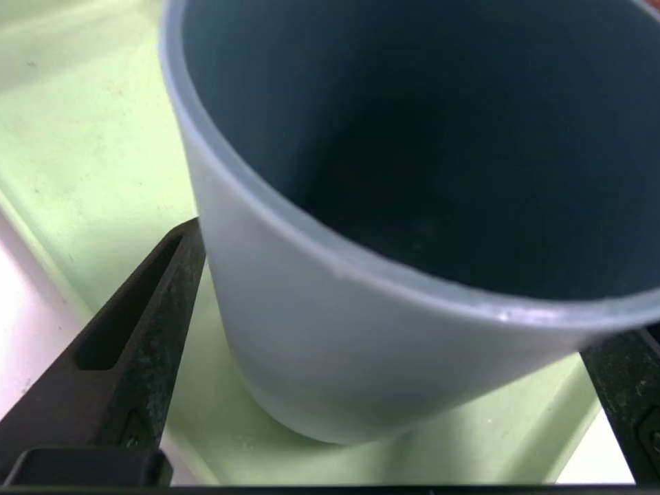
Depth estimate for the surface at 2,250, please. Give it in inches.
6 inches
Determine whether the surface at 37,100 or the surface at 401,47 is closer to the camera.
the surface at 401,47
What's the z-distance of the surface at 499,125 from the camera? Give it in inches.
4 inches
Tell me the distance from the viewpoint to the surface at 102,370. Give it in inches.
3 inches
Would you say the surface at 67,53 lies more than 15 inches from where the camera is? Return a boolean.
false
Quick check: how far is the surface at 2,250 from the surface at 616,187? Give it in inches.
7 inches
